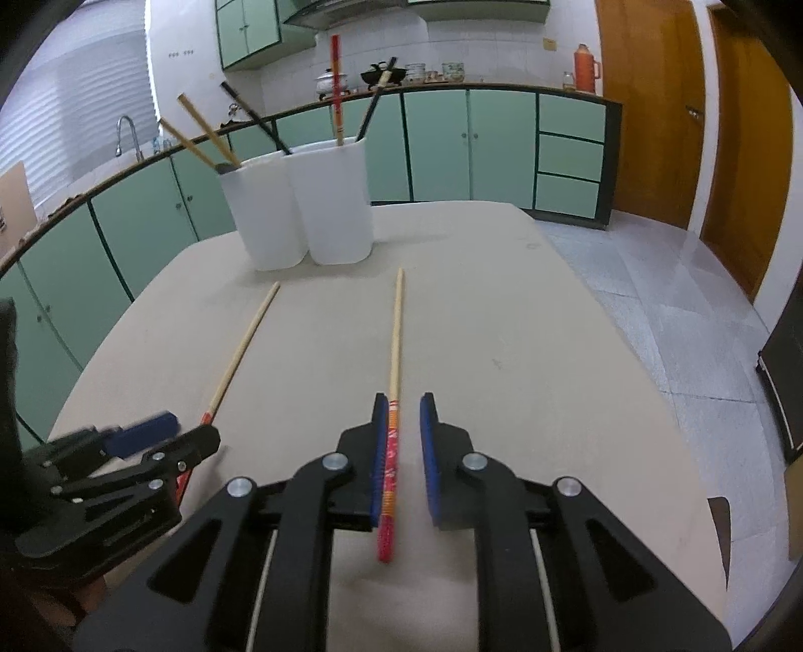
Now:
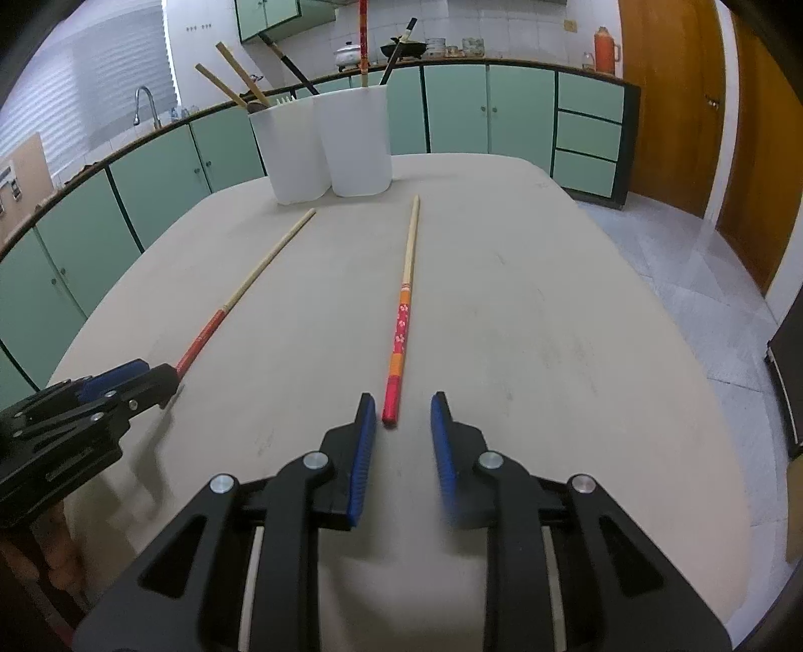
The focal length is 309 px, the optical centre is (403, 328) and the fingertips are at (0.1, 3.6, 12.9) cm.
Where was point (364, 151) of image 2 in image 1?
[343, 214]
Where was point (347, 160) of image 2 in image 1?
[324, 226]
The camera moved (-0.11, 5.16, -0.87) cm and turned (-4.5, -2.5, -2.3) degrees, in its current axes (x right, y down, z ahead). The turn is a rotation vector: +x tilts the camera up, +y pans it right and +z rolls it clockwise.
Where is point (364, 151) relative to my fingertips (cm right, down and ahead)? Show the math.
Same point in image 1: (343, 214)
Lens distortion: too large to triangulate
Estimated depth ≈ 27.5 cm
Right of the camera ≈ -3.9 cm
Down from the camera ≈ -18.1 cm
From the fingertips = (right, down, depth) - fingertips = (-3.9, -18.1, 27.5) - (0.1, 3.6, 12.9) = (-4.0, -21.7, 14.6) cm
Between the fingers? no
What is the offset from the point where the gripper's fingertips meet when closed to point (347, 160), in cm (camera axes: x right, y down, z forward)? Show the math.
Same point in image 1: (324, 226)
Lens distortion: too large to triangulate
Estimated depth ≈ 28.3 cm
Right of the camera ≈ -5.8 cm
Down from the camera ≈ -17.5 cm
From the fingertips = (right, down, depth) - fingertips = (-5.8, -17.5, 28.3) - (0.1, 3.6, 12.9) = (-5.9, -21.1, 15.4) cm
Between the fingers? no
